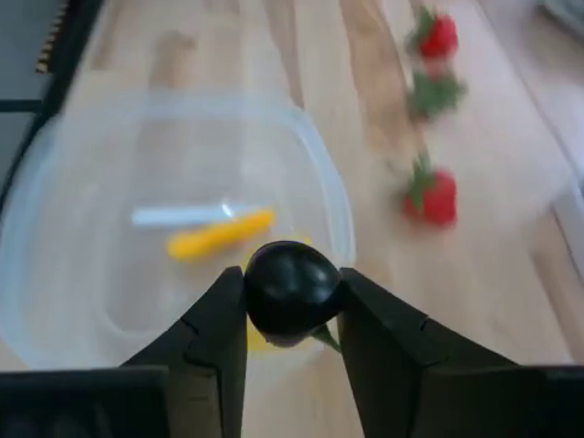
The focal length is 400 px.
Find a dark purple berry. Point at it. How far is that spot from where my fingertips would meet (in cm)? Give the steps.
Where the fingertips would meet: at (302, 287), depth: about 10.9 cm
Dark purple berry: at (292, 290), depth: about 9.4 cm
Forward = object depth - fingertip depth = 9.4 - 10.9 = -1.5 cm
Right of the fingertips: about -0.4 cm
Down from the fingertips: about -0.2 cm
Distance = sqrt(forward^2 + right^2 + down^2) = sqrt((-1.5)^2 + (-0.4)^2 + (-0.2)^2) = 1.6 cm
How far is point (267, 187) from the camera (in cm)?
26.2
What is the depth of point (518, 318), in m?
0.22
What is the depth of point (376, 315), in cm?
7.9
